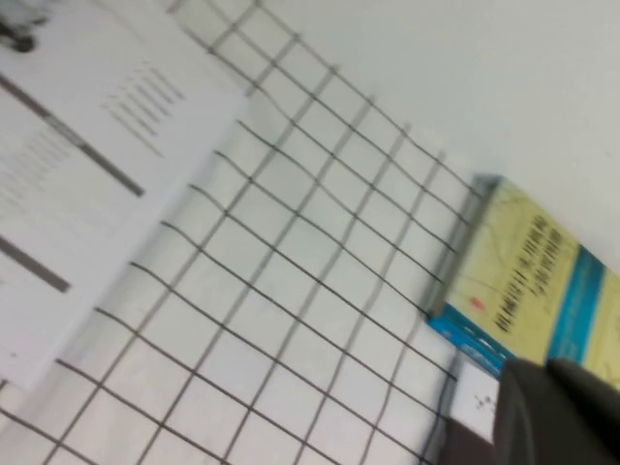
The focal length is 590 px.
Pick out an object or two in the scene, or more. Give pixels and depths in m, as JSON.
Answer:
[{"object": "small white card", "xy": [480, 401], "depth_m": 0.485}]

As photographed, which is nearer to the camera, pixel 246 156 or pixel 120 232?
pixel 120 232

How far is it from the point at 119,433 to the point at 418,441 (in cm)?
22.7

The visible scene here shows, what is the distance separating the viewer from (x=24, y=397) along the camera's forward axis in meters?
0.35

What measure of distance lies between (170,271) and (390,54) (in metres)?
0.28

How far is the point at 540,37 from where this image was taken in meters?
0.45

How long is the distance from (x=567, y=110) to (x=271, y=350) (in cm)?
31.3

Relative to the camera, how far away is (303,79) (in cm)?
54.0

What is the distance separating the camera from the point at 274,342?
43.5 cm

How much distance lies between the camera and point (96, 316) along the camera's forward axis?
1.252ft

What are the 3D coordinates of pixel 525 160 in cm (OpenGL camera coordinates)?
(20.5, 8.0, -55.8)

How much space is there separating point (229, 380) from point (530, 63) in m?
0.34

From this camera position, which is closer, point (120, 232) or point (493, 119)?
point (120, 232)

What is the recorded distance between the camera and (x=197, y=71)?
478 millimetres

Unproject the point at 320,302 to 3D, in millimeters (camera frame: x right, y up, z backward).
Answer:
(10, -46, -466)

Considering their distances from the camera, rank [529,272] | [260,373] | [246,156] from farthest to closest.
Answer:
[529,272]
[246,156]
[260,373]

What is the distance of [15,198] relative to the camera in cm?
37.1

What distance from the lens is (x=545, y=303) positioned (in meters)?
0.56
